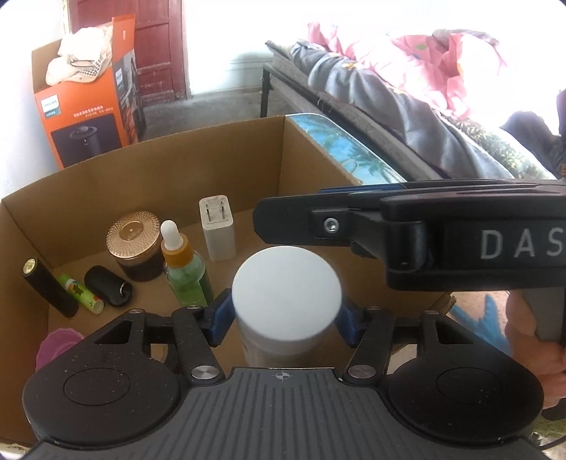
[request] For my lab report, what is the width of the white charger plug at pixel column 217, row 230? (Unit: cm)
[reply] 2.7 centimetres, roughly.
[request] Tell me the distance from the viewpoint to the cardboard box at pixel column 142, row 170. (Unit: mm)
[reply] It's about 206 millimetres away.
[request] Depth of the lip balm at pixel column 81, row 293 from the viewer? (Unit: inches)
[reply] 7.5 inches.
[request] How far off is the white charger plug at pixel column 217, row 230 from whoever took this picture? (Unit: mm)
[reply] Approximately 217 millimetres.
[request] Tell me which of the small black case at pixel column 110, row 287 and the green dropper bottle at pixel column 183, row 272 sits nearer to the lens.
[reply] The green dropper bottle is the nearer one.
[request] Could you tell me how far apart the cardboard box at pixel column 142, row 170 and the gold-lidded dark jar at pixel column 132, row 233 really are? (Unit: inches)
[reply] Close to 2.2 inches.
